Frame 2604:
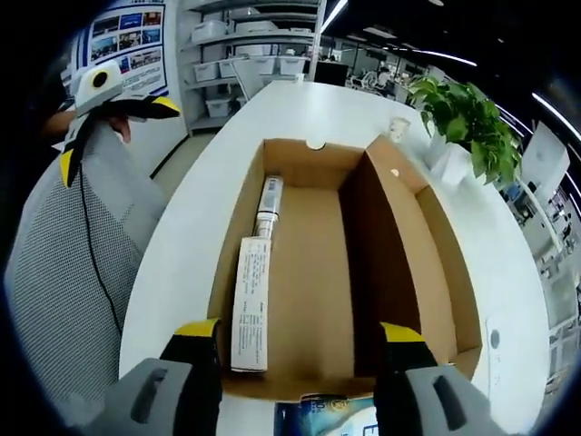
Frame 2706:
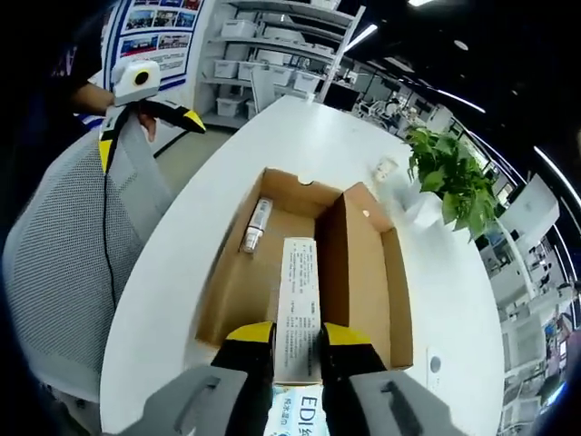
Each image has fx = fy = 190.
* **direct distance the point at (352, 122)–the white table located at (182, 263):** 134.5 centimetres
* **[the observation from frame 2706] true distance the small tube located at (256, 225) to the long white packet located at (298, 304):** 21.3 centimetres
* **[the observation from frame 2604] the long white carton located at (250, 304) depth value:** 14.0 centimetres
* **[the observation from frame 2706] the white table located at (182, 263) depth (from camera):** 26.2 centimetres
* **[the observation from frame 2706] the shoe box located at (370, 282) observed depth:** 28.1 centimetres
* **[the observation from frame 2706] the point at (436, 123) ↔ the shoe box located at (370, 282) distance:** 700.5 centimetres
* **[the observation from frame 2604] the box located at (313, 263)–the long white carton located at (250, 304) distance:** 11.4 centimetres
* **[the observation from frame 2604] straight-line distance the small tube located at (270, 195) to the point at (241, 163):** 15.1 centimetres
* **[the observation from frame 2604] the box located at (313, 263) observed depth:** 23.7 centimetres
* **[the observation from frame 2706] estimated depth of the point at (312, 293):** 12.5 centimetres
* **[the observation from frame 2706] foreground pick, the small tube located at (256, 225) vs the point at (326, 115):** the small tube located at (256, 225)
